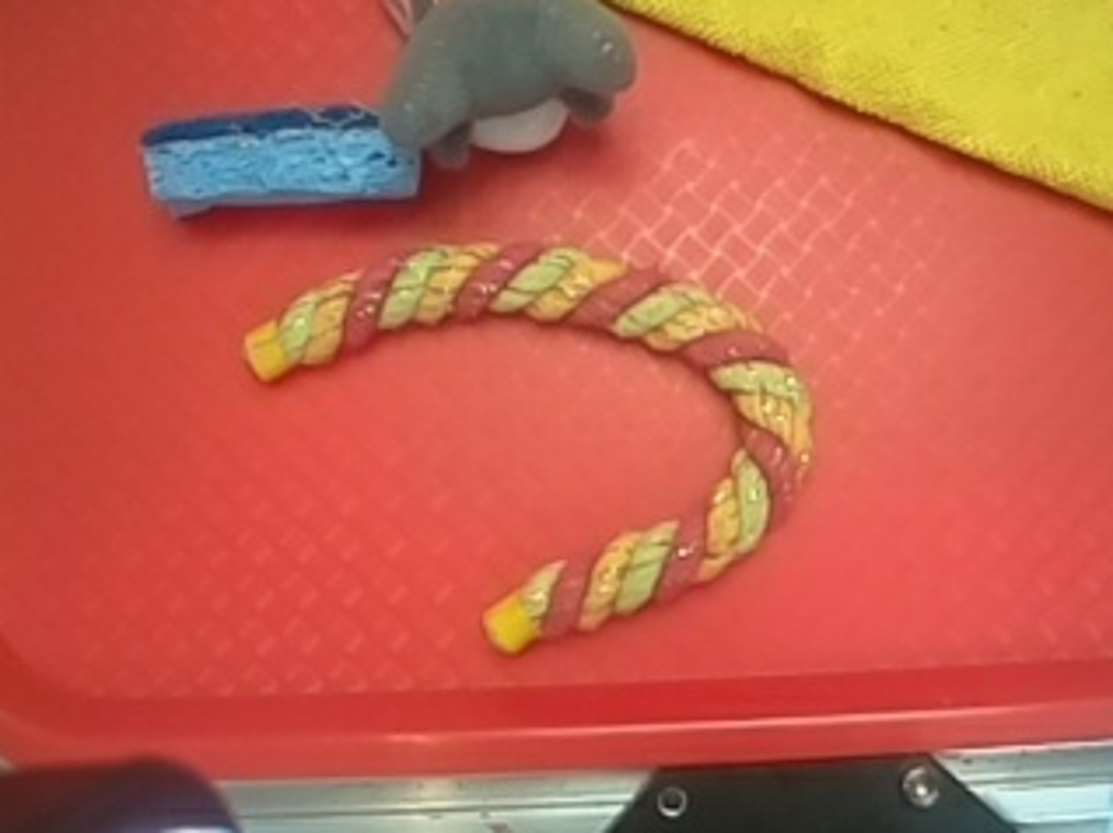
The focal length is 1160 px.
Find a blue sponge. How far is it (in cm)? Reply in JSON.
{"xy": [278, 159], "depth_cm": 27.4}
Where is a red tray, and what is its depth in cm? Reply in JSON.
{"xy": [29, 631], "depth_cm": 28.1}
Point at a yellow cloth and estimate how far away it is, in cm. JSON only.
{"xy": [988, 29], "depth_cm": 28.6}
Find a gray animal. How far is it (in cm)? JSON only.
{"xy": [505, 61], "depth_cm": 25.4}
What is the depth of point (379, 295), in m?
0.281
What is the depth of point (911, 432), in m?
0.284
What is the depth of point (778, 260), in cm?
28.9
